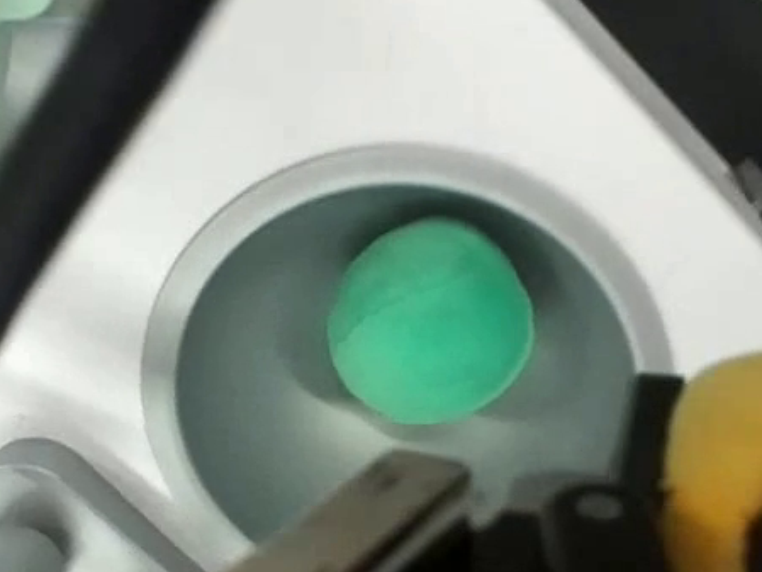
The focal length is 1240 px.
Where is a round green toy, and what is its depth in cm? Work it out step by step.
Location: (435, 318)
Edge pixels: (357, 398), (501, 254)
Size in pixels = sqrt((501 - 357)^2 + (398 - 254)^2) = 204 px
Real size: about 6.5 cm
Depth = focal length * real size / size in pixels = 1240 * 6.5 / 204 = 39.5 cm
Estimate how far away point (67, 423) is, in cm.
39.7
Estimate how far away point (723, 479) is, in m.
0.133
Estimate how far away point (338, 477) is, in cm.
41.1
